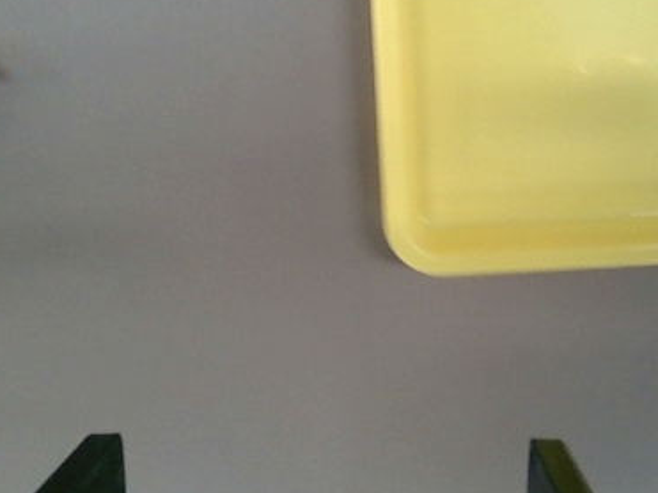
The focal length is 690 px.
How far from the camera would you say the spot at pixel (x=371, y=289) is?
49.4cm
camera to the spot at pixel (x=272, y=483) distance pls
56.5cm
What's the distance to the spot at pixel (x=263, y=250) from the camera position?
48.8cm
